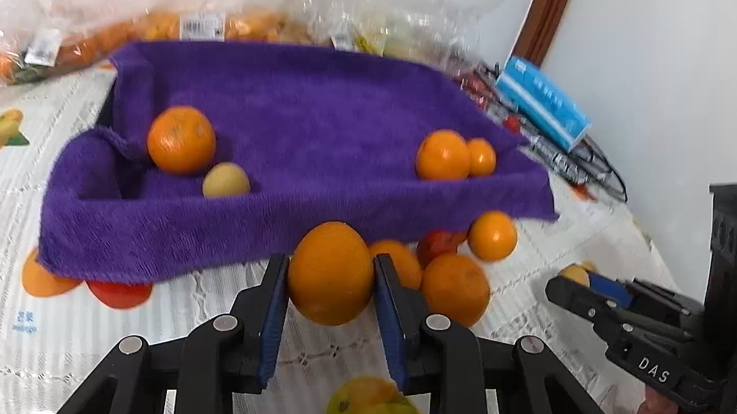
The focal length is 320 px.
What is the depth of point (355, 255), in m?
0.106
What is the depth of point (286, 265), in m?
0.110
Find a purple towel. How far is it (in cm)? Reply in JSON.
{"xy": [304, 153], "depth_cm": 22.3}
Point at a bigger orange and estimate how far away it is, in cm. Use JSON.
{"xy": [181, 139], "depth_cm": 16.2}
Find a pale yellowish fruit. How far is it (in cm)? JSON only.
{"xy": [227, 180], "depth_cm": 15.8}
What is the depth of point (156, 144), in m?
0.159
